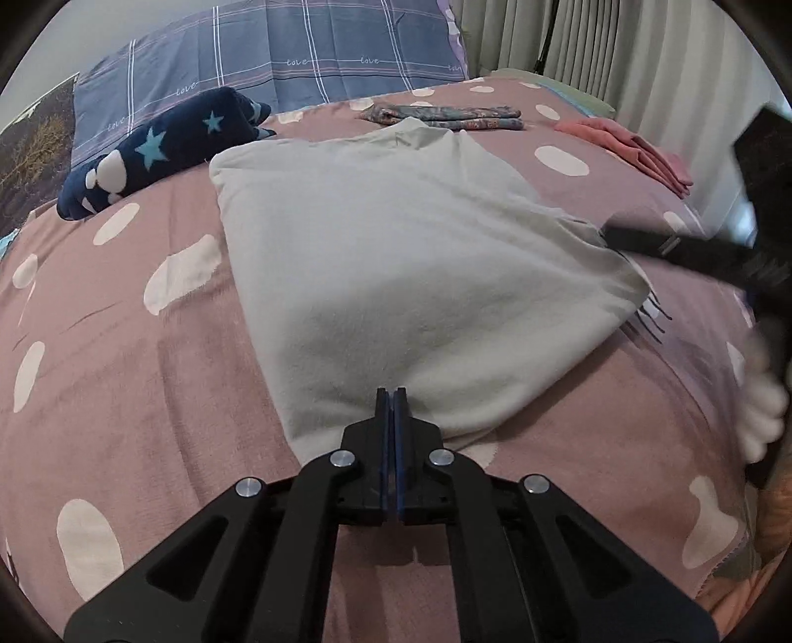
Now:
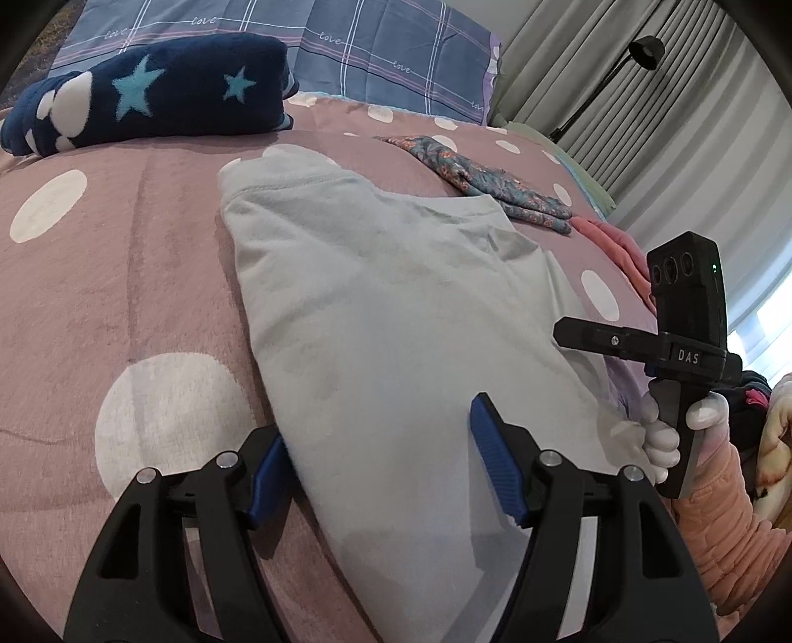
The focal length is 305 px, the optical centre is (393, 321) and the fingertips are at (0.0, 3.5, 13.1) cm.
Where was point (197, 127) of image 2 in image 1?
[200, 156]
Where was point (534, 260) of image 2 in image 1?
[442, 142]
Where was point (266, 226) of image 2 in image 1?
[231, 175]
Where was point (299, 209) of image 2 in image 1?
[249, 163]
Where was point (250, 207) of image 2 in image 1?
[220, 170]
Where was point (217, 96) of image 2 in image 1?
[204, 133]
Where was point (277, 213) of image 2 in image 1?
[236, 168]
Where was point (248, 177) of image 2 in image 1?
[218, 159]
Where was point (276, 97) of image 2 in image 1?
[242, 121]
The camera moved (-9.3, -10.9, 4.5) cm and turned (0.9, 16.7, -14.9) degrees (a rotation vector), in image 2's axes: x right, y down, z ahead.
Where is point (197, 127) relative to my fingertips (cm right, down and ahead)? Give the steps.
In image 1: (200, 156)
Lens distortion: too large to triangulate
Depth ≈ 16.3 cm
Right of the camera ≈ -15.1 cm
Down from the camera ≈ -15.1 cm
Offset = (right, down, depth) − fingertips = (-15.1, -15.1, 16.3) − (0.0, 3.5, 13.1) = (-15.1, -18.6, 3.2) cm
Would the fingertips close on that exact spot? no
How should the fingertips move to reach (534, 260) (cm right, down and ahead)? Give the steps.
In image 1: (442, 142)
Lens distortion: noticeable, but triangulation still works here
With the camera's turn undone = (442, 142) rotated by (-0.9, -16.7, 14.9) degrees = (396, 159)
Parallax in x = 396 − 534 = -138 px
Pixels from centre = 396 − 393 = 3 px
Depth = (focal length × move right − pixels from centre × move ahead) ÷ parallax = (305 × (-9.3) − 3 × 4.5) ÷ (-138) = (-2836.5 − 13.5) ÷ (-138) = -2850 ÷ (-138) = 20.7 cm
Right of the camera ≈ 10.6 cm
Down from the camera ≈ -4.6 cm
Offset = (right, down, depth) − fingertips = (10.6, -4.6, 20.7) − (0.0, 3.5, 13.1) = (10.6, -8.1, 7.6) cm
Would the fingertips close on that exact spot? no
